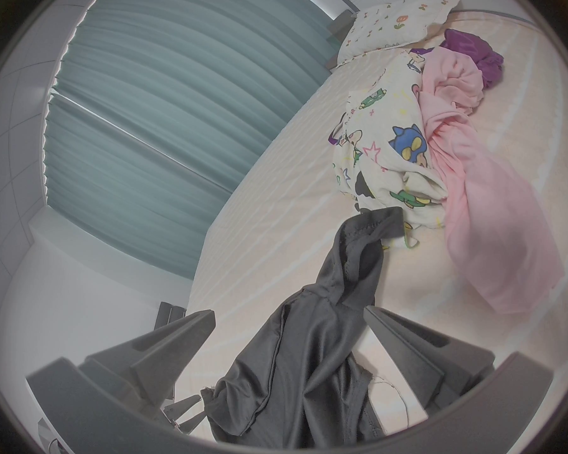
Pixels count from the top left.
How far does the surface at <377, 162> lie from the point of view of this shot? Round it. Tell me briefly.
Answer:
The depth of the surface at <377, 162> is 5 in.
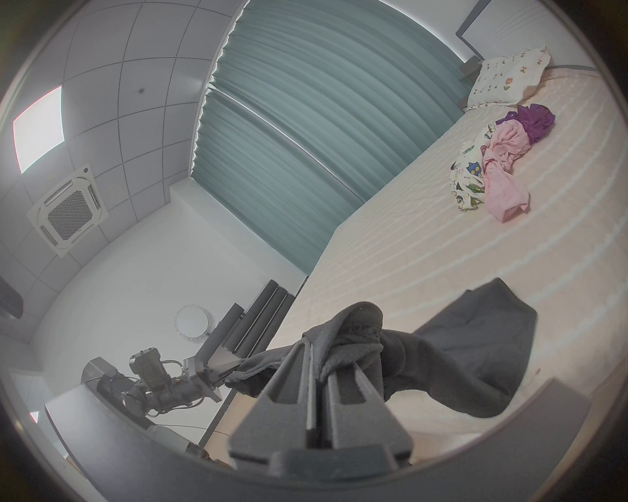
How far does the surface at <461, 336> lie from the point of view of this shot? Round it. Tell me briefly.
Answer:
The depth of the surface at <461, 336> is 7 in.
